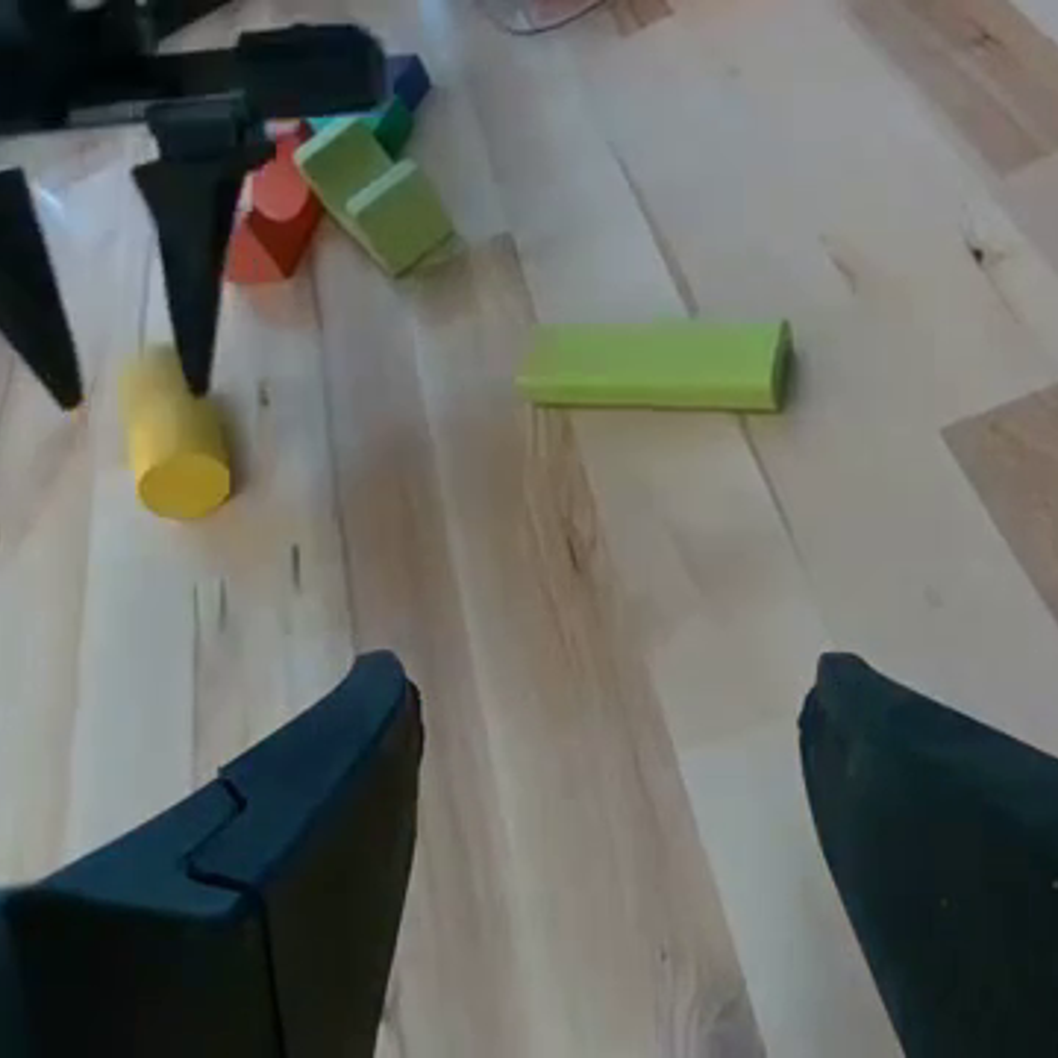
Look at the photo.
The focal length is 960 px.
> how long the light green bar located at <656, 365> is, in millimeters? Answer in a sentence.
The physical length of the light green bar located at <656, 365> comes to roughly 76 mm.
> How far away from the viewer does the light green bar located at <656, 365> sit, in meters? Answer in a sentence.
Relative to the camera, the light green bar located at <656, 365> sits at a depth of 0.262 m.
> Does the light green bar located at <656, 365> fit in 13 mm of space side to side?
no
